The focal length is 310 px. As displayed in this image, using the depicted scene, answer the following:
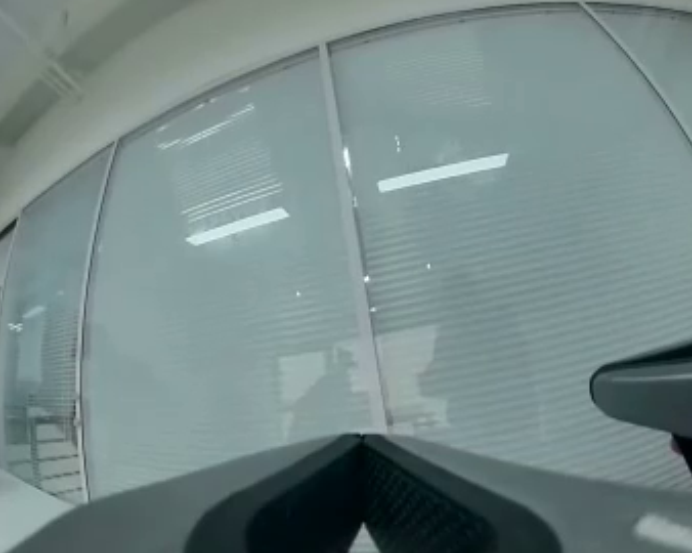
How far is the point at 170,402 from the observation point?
77.4cm

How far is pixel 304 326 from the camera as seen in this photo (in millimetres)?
732

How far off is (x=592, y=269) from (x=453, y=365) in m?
0.395

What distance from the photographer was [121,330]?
89.9 cm

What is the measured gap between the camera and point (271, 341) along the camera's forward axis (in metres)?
0.744

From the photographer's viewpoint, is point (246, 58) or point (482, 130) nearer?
point (482, 130)

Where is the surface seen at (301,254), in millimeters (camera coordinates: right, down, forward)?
(-113, -55, 789)

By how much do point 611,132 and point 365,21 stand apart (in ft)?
3.188

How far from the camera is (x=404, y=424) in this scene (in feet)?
2.017

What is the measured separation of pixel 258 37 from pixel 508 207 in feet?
4.244

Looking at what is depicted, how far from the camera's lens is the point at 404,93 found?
0.860m

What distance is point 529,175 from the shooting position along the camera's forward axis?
69.1 cm

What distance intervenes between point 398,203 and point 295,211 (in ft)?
0.910

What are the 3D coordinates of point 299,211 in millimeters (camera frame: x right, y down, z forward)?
(-125, -176, 828)

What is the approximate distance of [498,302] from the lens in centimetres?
63.4

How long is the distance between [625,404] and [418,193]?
0.690 meters

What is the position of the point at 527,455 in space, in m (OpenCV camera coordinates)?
(0.374, 0.373, 0.529)

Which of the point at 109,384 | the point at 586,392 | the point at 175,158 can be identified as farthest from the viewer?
the point at 175,158

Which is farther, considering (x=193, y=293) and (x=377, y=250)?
(x=193, y=293)

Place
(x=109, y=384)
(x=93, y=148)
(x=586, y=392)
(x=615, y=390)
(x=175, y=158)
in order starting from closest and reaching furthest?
(x=615, y=390), (x=586, y=392), (x=109, y=384), (x=175, y=158), (x=93, y=148)

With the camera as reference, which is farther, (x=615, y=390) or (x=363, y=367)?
(x=363, y=367)

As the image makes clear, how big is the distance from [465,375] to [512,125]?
67.2cm

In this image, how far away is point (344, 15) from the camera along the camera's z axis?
3.506 ft
